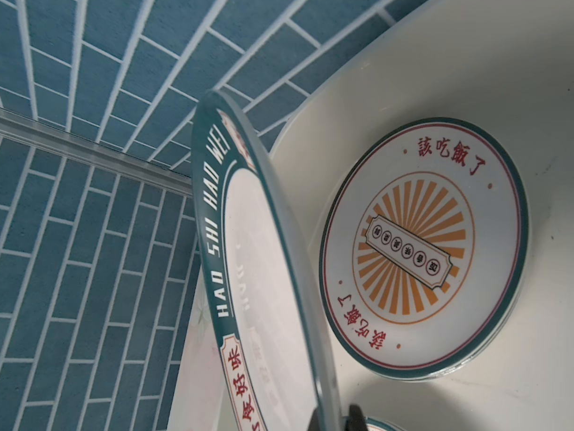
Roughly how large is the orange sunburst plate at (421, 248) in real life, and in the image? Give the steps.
True size ≈ 17.5 cm
Edges: (401, 378), (445, 118)
Size in the image = √((445 − 401)² + (378 − 118)²) = 264 px
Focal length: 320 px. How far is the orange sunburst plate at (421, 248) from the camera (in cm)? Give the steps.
Depth = focal length × true size / size in the image = 320 × 17.5 / 264 = 21.2 cm
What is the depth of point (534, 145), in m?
0.206
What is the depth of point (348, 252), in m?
0.292
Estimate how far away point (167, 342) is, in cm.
65.5
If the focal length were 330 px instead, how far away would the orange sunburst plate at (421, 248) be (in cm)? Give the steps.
Depth = focal length × true size / size in the image = 330 × 17.5 / 264 = 21.9 cm
